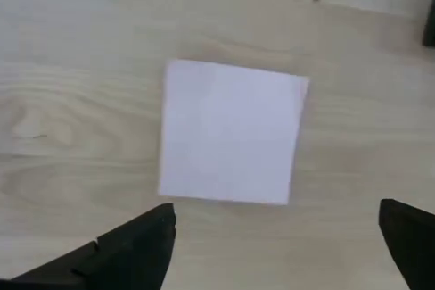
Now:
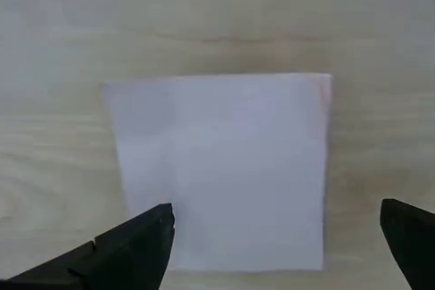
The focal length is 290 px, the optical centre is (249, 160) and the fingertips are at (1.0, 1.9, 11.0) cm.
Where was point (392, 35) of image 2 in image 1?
[350, 60]
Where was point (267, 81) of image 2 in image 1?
[270, 77]
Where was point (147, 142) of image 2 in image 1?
[187, 104]
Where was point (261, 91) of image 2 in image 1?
[265, 82]
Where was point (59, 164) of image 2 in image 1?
[120, 111]
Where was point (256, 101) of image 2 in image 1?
[261, 88]
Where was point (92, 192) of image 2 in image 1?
[138, 134]
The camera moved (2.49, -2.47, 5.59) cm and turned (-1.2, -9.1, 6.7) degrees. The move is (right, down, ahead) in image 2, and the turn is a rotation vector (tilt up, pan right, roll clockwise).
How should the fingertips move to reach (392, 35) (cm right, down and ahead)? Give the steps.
Same point in image 1: (350, 60)
Lens distortion: small
Corrected for the turn = (350, 60) rotated by (1.2, 9.1, -6.7) degrees = (392, 31)
Shift in y = 31 - 35 = -4 px, too small to triangulate
Depth by eye ~ 10.1 cm
Right of the camera = (x - centre x) * depth / focal length = (392 - 249) * 10.1 / 290 = 5.0 cm
Down from the camera = (y - centre y) * depth / focal length = (35 - 160) * 10.1 / 290 = -4.4 cm
Offset = (right, down, depth) - fingertips = (5.0, -4.4, 10.1) - (1.0, 1.9, 11.0) = (4.0, -6.3, -0.9) cm
Between the fingers? no
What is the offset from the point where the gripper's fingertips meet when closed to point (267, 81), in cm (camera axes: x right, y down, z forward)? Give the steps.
Same point in image 1: (270, 77)
Lens distortion: small
Corrected for the turn = (270, 77) rotated by (1.2, 9.1, -6.7) degrees = (307, 64)
Shift in x = 307 - 267 = 40 px
Pixels from centre = 307 - 249 = 58 px
Depth = (focal length * move right - pixels from centre * move ahead) / shift = (290 * 2.49 - 58 * 5.59) / 40 = (722.1 - 324.22) / 40 = 397.88 / 40 = 9.9 cm
Right of the camera = (x - centre x) * depth / focal length = (267 - 249) * 9.9 / 290 = 0.6 cm
Down from the camera = (y - centre y) * depth / focal length = (81 - 160) * 9.9 / 290 = -2.7 cm
Offset = (right, down, depth) - fingertips = (0.6, -2.7, 9.9) - (1.0, 1.9, 11.0) = (-0.4, -4.6, -1.1) cm
Between the fingers? no
